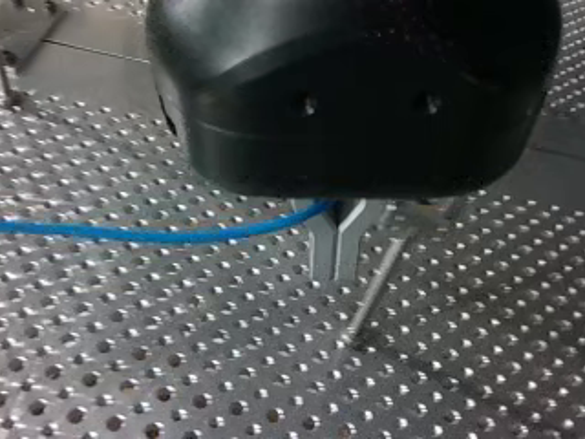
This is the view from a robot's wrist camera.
Query: Of the point at (558, 266) and the point at (95, 68), is the latter farther from the camera?
Result: yes
Query: What is the depth value of the point at (558, 139)? No need to be exact.
Result: Around 50 centimeters.
Query: Tell me the distance from the viewpoint to the point at (249, 348). No need to be exact.
Result: I'd say 33 centimeters.
Query: which one closer to camera, the point at (534, 160) or the point at (536, 273)?
Result: The point at (536, 273), I think.
Query: depth from camera for the point at (11, 178)
No need to be exact.
Result: It's about 38 centimeters away.
